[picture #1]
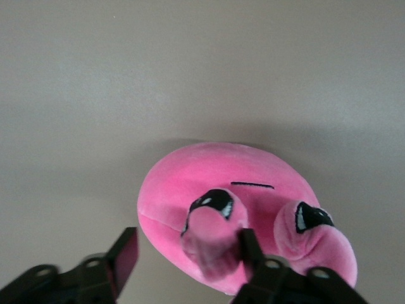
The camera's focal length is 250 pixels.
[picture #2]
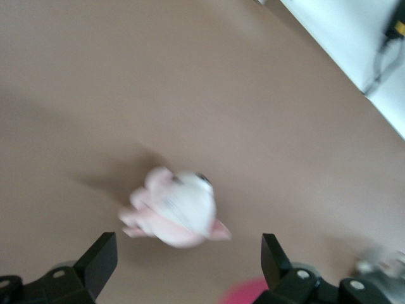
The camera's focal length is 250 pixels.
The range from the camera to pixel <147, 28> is 40.7 cm.
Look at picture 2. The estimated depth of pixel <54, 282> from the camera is 10.0 cm.
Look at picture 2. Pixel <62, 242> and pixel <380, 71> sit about 79.1 cm from each other.
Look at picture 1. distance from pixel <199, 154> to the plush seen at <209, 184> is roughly 3.6 cm
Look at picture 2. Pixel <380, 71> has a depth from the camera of 59.3 cm.
